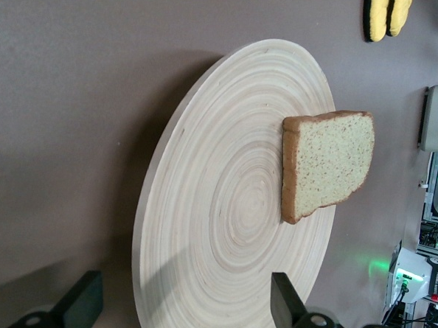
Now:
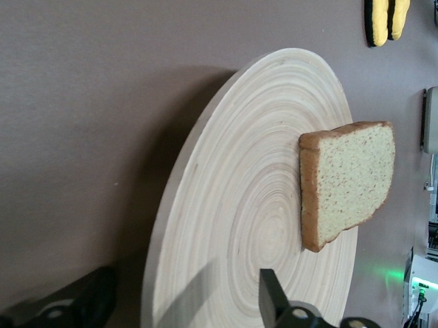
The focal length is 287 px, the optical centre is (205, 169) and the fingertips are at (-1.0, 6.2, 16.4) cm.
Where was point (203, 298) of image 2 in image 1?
[185, 248]
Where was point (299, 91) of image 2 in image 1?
[283, 78]
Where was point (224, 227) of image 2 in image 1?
[208, 189]
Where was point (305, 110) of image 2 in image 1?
[289, 95]
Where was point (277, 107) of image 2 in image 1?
[262, 90]
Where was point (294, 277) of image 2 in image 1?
[272, 245]
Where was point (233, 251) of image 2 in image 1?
[215, 212]
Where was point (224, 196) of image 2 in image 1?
[209, 162]
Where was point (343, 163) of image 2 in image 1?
[322, 146]
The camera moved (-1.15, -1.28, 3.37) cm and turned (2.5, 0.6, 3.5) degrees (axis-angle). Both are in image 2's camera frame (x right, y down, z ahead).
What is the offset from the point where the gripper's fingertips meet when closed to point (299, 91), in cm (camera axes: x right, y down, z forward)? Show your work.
Same point in image 1: (283, 78)
Lens distortion: small
With the camera's turn undone = (283, 78) rotated by (-2.5, -0.6, -3.5) degrees = (274, 87)
Shift in x = 274 - 299 = -25 px
Pixels from centre = 274 - 205 = 69 px
Depth = (focal length * move right - pixels from centre * move ahead) / shift = (287 * (-1.15) - 69 * 3.37) / (-25) = (-330.05 - 232.53) / (-25) = -562.58 / (-25) = 22.5 cm
Right of the camera = (x - centre x) * depth / focal length = (299 - 205) * 22.5 / 287 = 7.4 cm
Down from the camera = (y - centre y) * depth / focal length = (91 - 169) * 22.5 / 287 = -6.1 cm
Offset = (right, down, depth) - fingertips = (7.4, -6.1, 22.5) - (-1.0, 6.2, 16.4) = (8.4, -12.3, 6.1) cm
Between the fingers? no
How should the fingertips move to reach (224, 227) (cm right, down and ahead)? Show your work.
Same point in image 1: (208, 189)
Lens distortion: small
With the camera's turn undone = (208, 189) rotated by (-2.5, -0.6, -3.5) degrees = (207, 201)
Shift in y = 201 - 227 = -26 px
Pixels from centre = 201 - 169 = 32 px
Depth = (focal length * move down - pixels from centre * move ahead) / shift = (287 * (-1.28) - 32 * 3.37) / (-26) = (-367.36 - 107.84) / (-26) = -475.2 / (-26) = 18.3 cm
Right of the camera = (x - centre x) * depth / focal length = (224 - 205) * 18.3 / 287 = 1.2 cm
Down from the camera = (y - centre y) * depth / focal length = (227 - 169) * 18.3 / 287 = 3.7 cm
Offset = (right, down, depth) - fingertips = (1.2, 3.7, 18.3) - (-1.0, 6.2, 16.4) = (2.2, -2.5, 1.9) cm
Between the fingers? no
